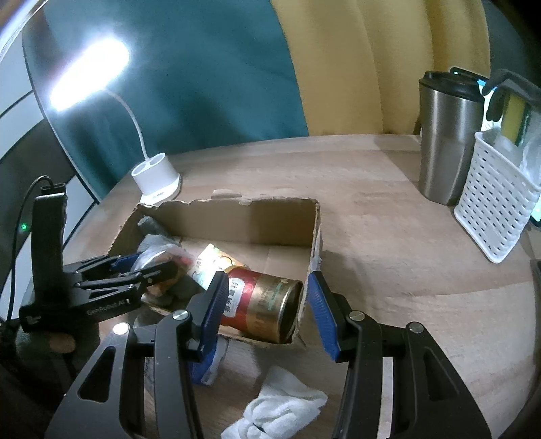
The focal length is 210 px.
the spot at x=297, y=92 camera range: 35.3cm
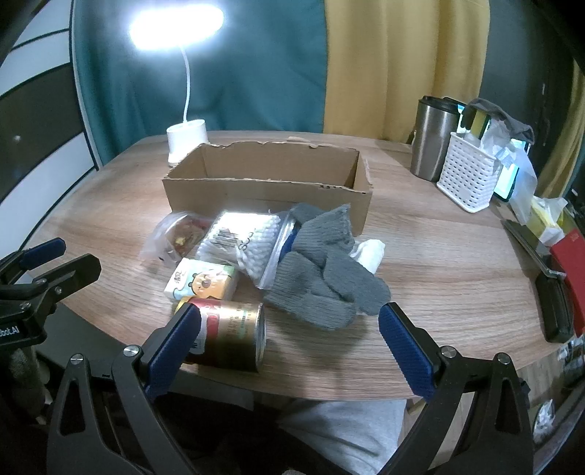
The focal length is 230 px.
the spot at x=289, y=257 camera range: 20.5cm
